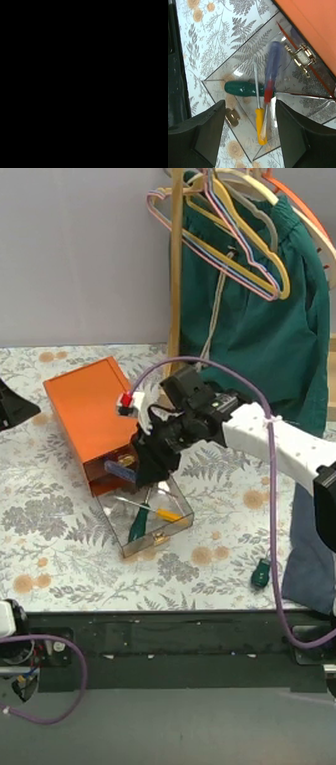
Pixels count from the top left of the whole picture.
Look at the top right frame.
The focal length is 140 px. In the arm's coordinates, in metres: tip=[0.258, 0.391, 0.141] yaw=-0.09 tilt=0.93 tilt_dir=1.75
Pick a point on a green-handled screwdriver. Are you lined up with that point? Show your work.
Green-handled screwdriver: pixel (243, 88)
Going straight down, the gripper lands at: (269, 97)
Gap right in the image ≈ -0.050 m
Gap up in the image ≈ 0.015 m
Image right, in the arm's axes = (cos(yaw), sin(yaw)) = (cos(-0.09), sin(-0.09)) = (0.996, -0.090)
Image up, in the arm's axes = (-sin(yaw), cos(yaw)) = (0.090, 0.996)
Move = gap right * image right + gap up * image up = -0.050 * (0.996, -0.090) + 0.015 * (0.090, 0.996) = (-0.048, 0.019) m
Goal = tip + move = (0.258, 0.391) + (-0.048, 0.019) = (0.210, 0.410) m
Distance to move = sqrt((-0.048)^2 + 0.019^2) = 0.052 m
Lined up (within 0.02 m)? 0.052 >= 0.02, so no
